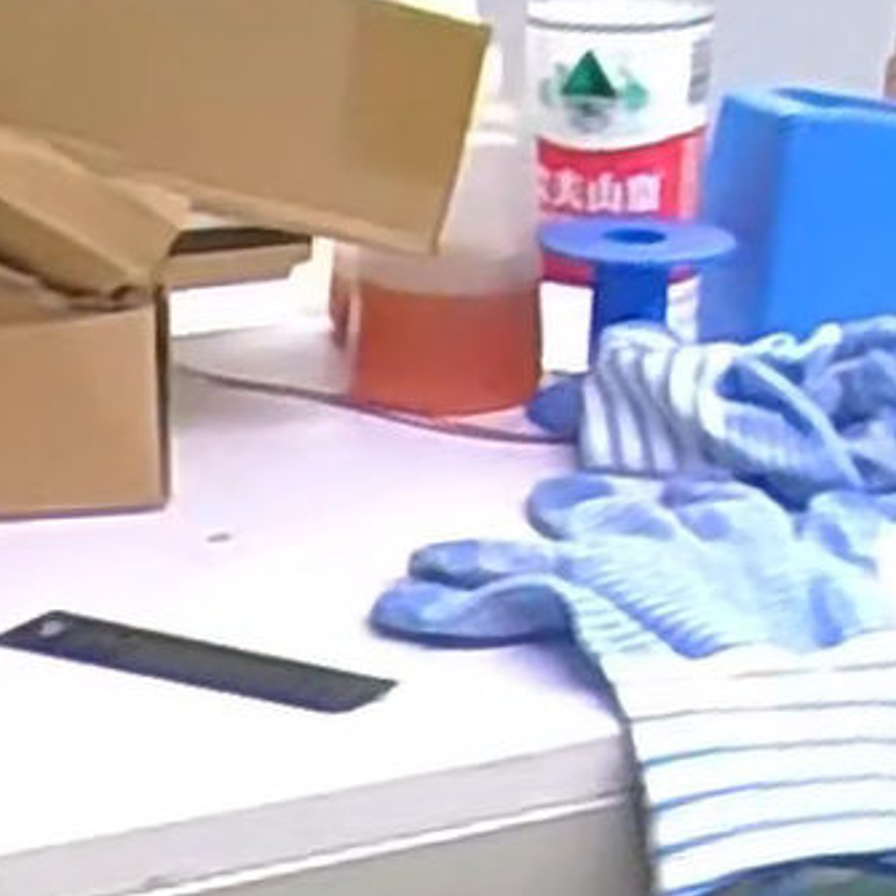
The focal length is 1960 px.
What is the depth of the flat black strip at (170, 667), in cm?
48.1
